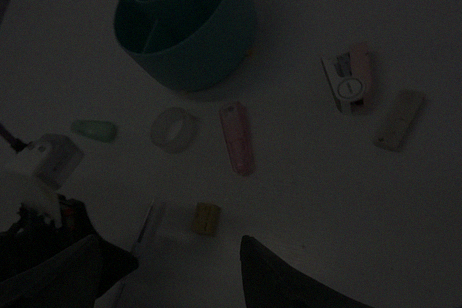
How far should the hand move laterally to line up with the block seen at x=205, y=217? 28 millimetres to the right
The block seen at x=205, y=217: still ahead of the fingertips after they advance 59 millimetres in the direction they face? Yes
